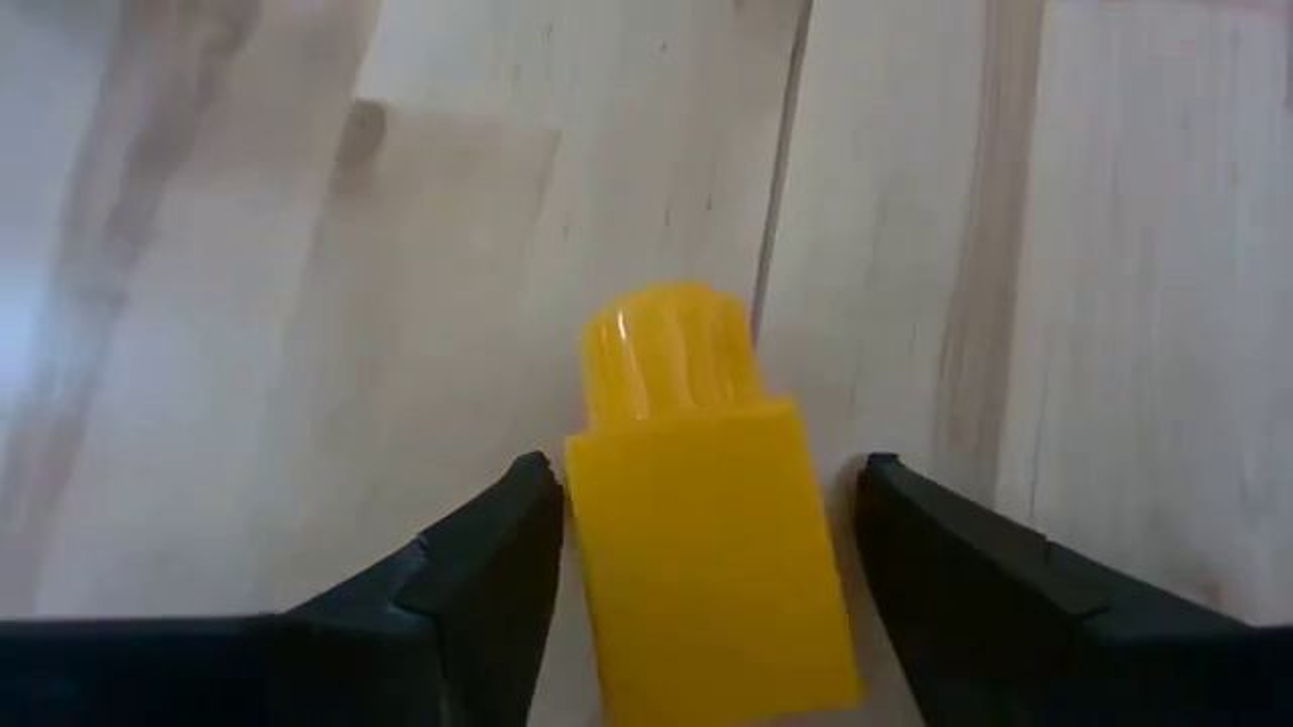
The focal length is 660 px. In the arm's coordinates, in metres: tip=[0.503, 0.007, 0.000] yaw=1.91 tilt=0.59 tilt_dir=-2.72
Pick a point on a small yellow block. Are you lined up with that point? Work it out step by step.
Small yellow block: at (695, 530)
Going straight down, the gripper lands at: (712, 483)
Gap right in the picture ≈ -0.004 m
Gap up in the picture ≈ -0.007 m
Picture right, in the arm's axes = (cos(yaw), sin(yaw)) = (cos(1.91), sin(1.91)) = (-0.333, 0.943)
Picture up, in the arm's axes = (-sin(yaw), cos(yaw)) = (-0.943, -0.333)
Move = gap right * picture right + gap up * picture up = -0.004 * (-0.333, 0.943) + (-0.007) * (-0.943, -0.333) = (0.008, -0.001) m
Target = tip + move = (0.503, 0.007) + (0.008, -0.001) = (0.511, 0.006) m
Distance to move = sqrt(0.008^2 + (-0.001)^2) = 0.008 m
Lined up (within 0.02 m)? 0.008 < 0.02, so yes
